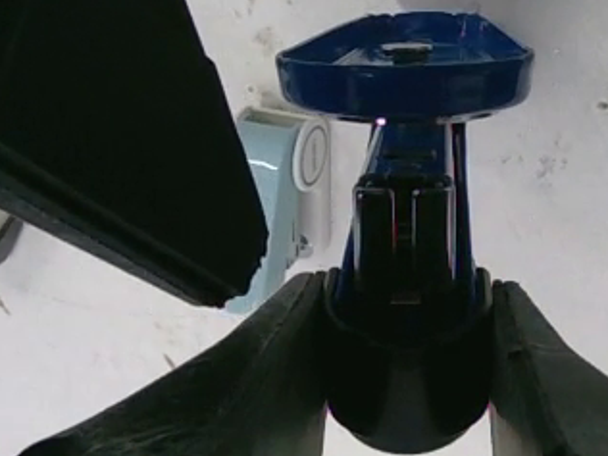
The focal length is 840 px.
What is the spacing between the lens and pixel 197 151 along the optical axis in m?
0.111

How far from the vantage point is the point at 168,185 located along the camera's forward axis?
0.345 ft

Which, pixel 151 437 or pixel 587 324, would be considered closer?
pixel 151 437

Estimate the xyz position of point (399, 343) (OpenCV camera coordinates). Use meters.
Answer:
(0.014, 0.017, 0.123)

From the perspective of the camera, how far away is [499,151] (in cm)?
27.2

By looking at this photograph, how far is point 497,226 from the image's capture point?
286 mm

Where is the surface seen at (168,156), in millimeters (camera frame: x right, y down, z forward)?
(-16, -9, 106)

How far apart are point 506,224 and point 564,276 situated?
0.028 metres

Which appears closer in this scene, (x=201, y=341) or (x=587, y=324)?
(x=587, y=324)

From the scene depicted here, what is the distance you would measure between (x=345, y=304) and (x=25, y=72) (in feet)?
0.192

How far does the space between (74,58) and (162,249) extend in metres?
0.024

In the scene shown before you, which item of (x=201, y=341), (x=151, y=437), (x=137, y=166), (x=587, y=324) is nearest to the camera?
(x=151, y=437)

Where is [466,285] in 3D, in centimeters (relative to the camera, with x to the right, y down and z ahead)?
(2.6, 0.9, 12.9)

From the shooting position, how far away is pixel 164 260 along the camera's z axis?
10.4 centimetres

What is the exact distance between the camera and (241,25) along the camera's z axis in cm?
29.3

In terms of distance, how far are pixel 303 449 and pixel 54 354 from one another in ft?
1.211

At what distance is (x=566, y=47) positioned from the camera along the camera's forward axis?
246mm

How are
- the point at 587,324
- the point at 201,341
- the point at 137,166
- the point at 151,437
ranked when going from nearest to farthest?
the point at 151,437 < the point at 137,166 < the point at 587,324 < the point at 201,341

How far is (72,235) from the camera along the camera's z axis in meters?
0.100

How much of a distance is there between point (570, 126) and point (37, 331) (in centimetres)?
27.8

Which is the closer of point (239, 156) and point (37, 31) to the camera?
point (37, 31)

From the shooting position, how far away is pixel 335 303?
0.432ft

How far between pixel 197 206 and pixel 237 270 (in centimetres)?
1.1
